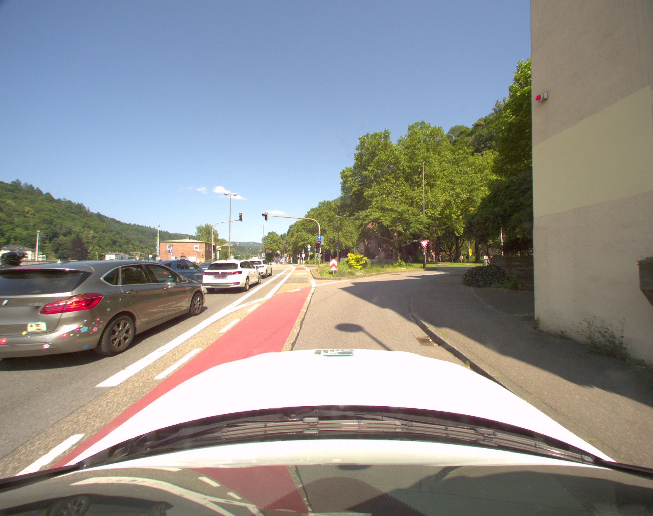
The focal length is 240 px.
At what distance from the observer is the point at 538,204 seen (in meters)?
4.44

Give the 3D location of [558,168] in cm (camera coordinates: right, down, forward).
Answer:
(381, -146, 409)

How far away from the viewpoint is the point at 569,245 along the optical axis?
155 inches

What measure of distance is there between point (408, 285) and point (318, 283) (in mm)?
4944

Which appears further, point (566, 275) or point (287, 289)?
point (287, 289)

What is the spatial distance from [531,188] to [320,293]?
25.2 feet

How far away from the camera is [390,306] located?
7418mm

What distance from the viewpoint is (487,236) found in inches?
530

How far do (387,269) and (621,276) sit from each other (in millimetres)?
18671

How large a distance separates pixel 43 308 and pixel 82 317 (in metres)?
0.51

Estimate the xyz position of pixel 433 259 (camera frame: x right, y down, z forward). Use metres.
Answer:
(23.97, 0.56, 57.07)

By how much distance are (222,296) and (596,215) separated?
35.1 ft

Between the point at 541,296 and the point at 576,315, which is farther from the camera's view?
the point at 541,296

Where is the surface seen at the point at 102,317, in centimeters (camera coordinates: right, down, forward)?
(-352, 92, 376)

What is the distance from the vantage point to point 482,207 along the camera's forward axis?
13584mm

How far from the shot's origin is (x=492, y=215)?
12864mm

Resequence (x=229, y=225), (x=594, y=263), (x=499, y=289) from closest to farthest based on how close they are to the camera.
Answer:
(x=594, y=263) → (x=499, y=289) → (x=229, y=225)

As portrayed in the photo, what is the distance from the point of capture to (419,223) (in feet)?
74.4

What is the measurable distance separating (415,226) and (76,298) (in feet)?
80.3

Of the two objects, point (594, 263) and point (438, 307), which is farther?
point (438, 307)

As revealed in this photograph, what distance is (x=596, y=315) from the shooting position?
356cm

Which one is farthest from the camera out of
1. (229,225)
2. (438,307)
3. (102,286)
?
(229,225)

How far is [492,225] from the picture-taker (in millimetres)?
12935
